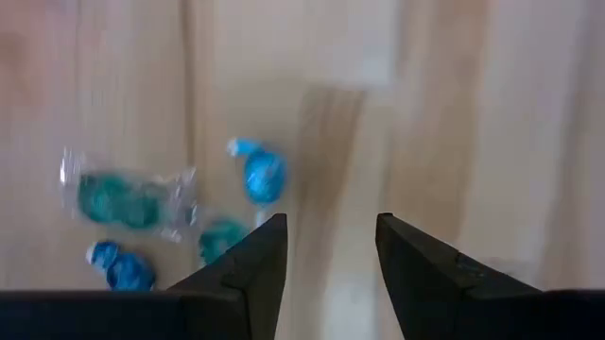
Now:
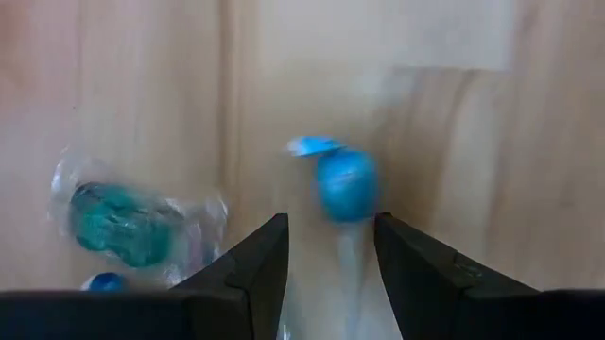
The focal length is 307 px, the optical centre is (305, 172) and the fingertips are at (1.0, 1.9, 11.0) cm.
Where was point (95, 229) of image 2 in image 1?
[100, 206]
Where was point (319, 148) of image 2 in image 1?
[246, 151]
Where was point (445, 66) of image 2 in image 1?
[347, 85]
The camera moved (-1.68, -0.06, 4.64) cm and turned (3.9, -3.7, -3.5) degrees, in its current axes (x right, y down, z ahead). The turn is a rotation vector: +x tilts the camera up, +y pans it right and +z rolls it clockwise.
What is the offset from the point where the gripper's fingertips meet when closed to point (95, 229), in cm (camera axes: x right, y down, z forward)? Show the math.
Match in image 1: (100, 206)
Lens distortion: small
Corrected for the turn = (100, 206) rotated by (-3.9, 3.7, 3.5) degrees = (124, 214)
Disparity in x = 124 − 95 = 29 px
Pixels from centre = 124 − 305 = -181 px
Depth = (focal length × move right − pixels from centre × move ahead) / disparity = (307 × (-1.68) − (-181) × 4.64) / 29 = (-515.76 − (-839.84)) / 29 = 324.08 / 29 = 11.2 cm
Right of the camera = (x − centre x) × depth / focal length = (95 − 305) × 11.2 / 307 = -7.7 cm
Down from the camera = (y − centre y) × depth / focal length = (229 − 172) × 11.2 / 307 = 2.1 cm
Offset = (right, down, depth) − fingertips = (-7.7, 2.1, 11.2) − (1.0, 1.9, 11.0) = (-8.7, 0.2, 0.2) cm
If I closed now, would that point be between the fingertips? no
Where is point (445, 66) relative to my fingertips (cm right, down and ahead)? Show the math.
Match in image 1: (347, 85)
Lens distortion: small
Corrected for the turn = (347, 85) rotated by (-3.9, 3.7, 3.5) degrees = (371, 110)
Disparity in x = 371 − 445 = -74 px
Pixels from centre = 371 − 305 = 66 px
Depth = (focal length × move right − pixels from centre × move ahead) / disparity = (307 × (-1.68) − 66 × 4.64) / (-74) = (-515.76 − 306.24) / (-74) = -822 / (-74) = 11.1 cm
Right of the camera = (x − centre x) × depth / focal length = (445 − 305) × 11.1 / 307 = 5.1 cm
Down from the camera = (y − centre y) × depth / focal length = (66 − 172) × 11.1 / 307 = -3.8 cm
Offset = (right, down, depth) − fingertips = (5.1, -3.8, 11.1) − (1.0, 1.9, 11.0) = (4.1, -5.7, 0.1) cm
If I closed now, would that point be between the fingertips? no
